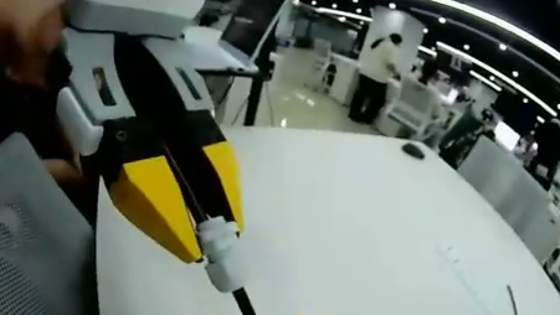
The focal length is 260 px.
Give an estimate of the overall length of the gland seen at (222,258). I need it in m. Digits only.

0.034

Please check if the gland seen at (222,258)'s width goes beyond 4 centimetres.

nope

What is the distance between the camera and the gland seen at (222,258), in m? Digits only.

0.112

